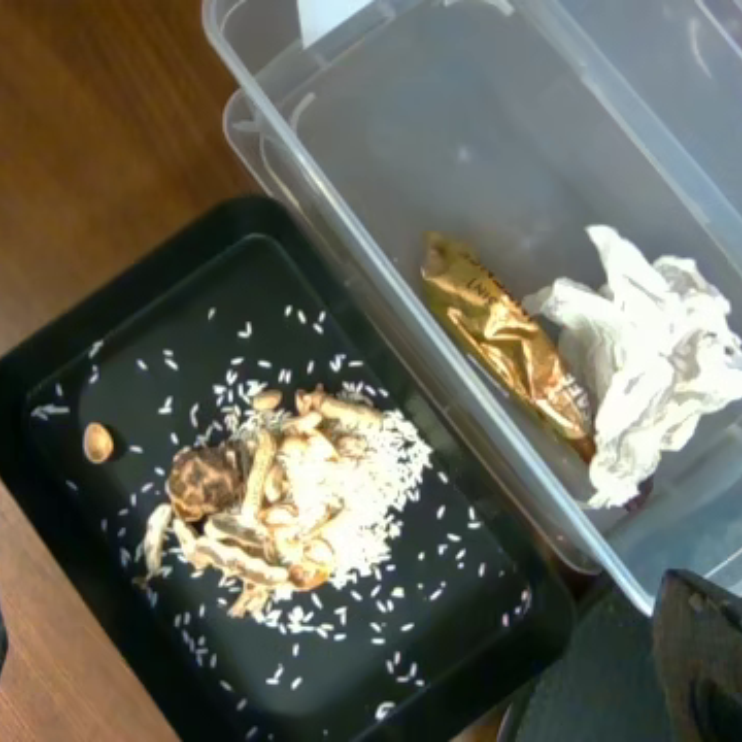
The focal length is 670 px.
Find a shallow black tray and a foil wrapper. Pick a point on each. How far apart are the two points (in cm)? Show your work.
Shallow black tray: pixel (238, 268), depth ≈ 36.2 cm
Foil wrapper: pixel (477, 310), depth ≈ 33.4 cm
Offset across the image ≈ 12.6 cm
Depth offset = 36.2 - 33.4 = 2.8 cm
Total distance = sqrt(offset across the image^2 + depth offset^2) = sqrt(12.6^2 + 2.8^2) = 12.9 cm
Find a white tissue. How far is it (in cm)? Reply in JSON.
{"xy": [650, 343], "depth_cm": 31.3}
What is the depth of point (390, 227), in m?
0.363
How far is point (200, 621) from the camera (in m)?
0.349
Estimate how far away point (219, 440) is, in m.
0.355
